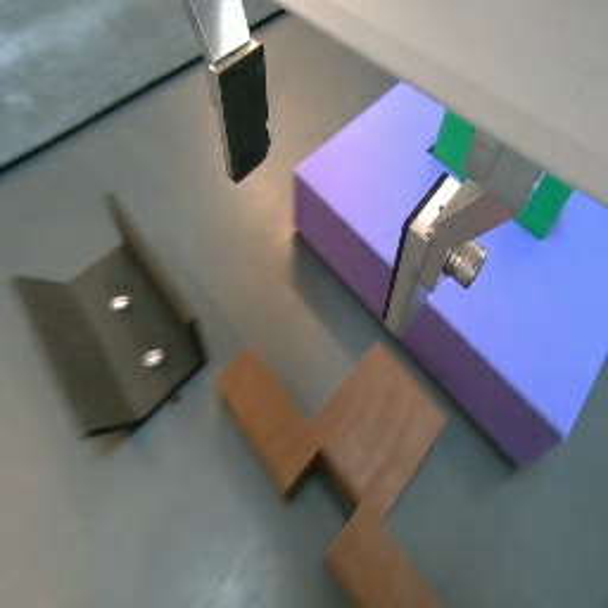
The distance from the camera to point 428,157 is 31.3 cm.
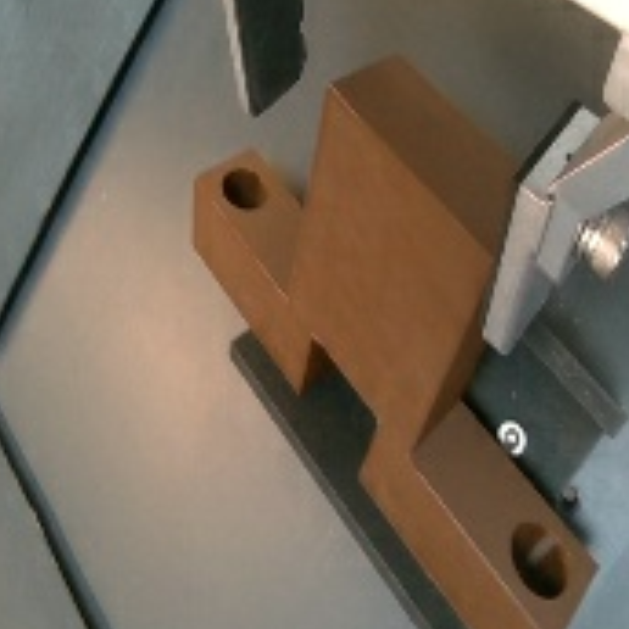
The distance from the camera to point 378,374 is 18.3 cm.
